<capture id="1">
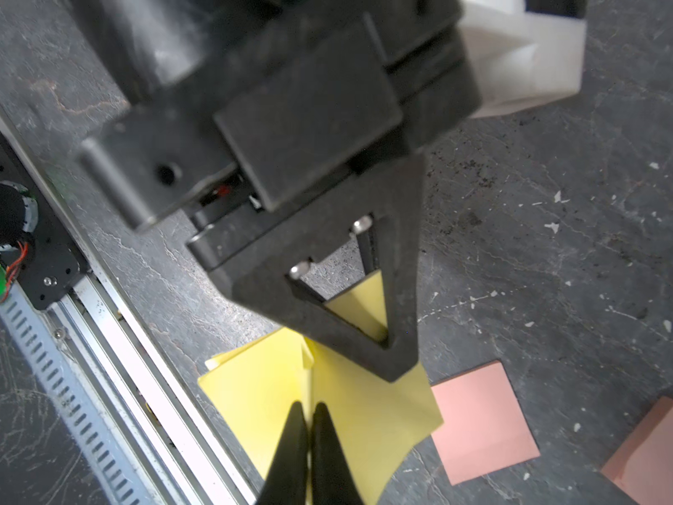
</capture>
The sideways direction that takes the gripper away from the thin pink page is left.
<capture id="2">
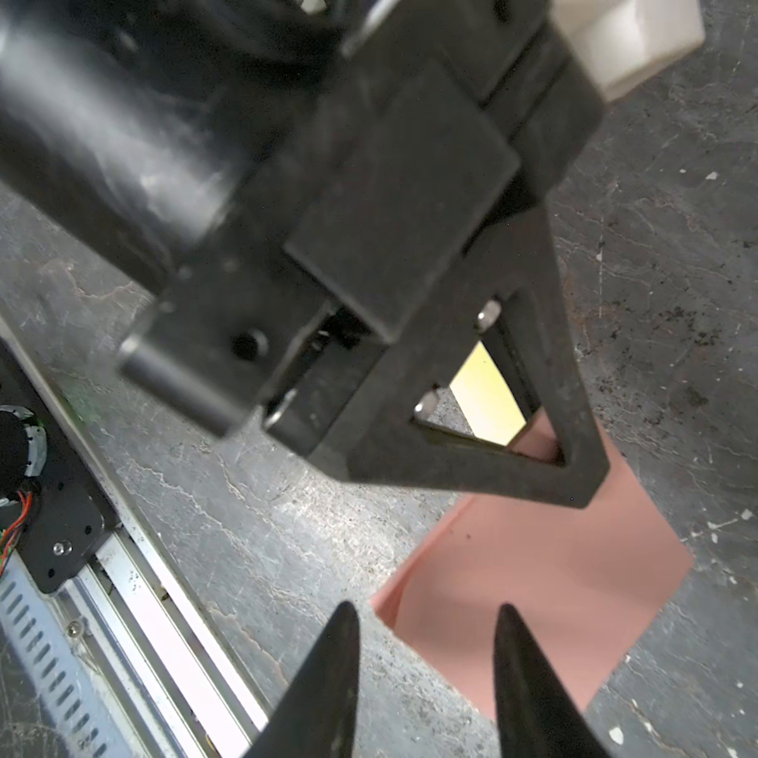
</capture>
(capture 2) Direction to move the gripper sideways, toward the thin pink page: right.
